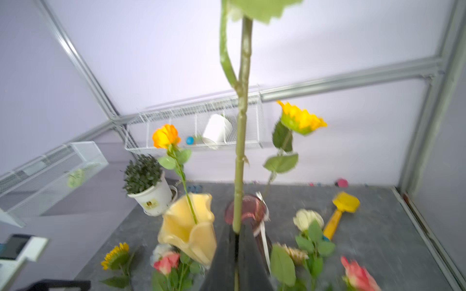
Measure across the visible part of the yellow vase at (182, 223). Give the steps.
True span ≈ 13.5 cm
Edge pixels: (163, 219), (214, 231)
Apparent span = √((214 - 163)² + (231 - 219)²) = 52 px
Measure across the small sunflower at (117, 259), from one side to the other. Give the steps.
True span ≈ 6.2 cm
Edge pixels: (110, 251), (122, 265)
Apparent span = √((122 - 110)² + (265 - 251)²) = 18 px
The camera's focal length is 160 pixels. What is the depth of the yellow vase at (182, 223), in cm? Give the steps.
Depth = focal length × true span / apparent span = 160 × 13.5 / 52 = 41.5 cm
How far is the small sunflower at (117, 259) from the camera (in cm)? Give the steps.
Depth = focal length × true span / apparent span = 160 × 6.2 / 18 = 55.1 cm
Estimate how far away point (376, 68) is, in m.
0.428
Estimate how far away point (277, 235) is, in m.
0.546
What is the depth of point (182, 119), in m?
0.715
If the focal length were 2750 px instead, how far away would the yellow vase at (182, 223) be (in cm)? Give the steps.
Depth = focal length × true span / apparent span = 2750 × 13.5 / 52 = 713.9 cm
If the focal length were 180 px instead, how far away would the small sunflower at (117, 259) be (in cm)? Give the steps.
Depth = focal length × true span / apparent span = 180 × 6.2 / 18 = 62.0 cm
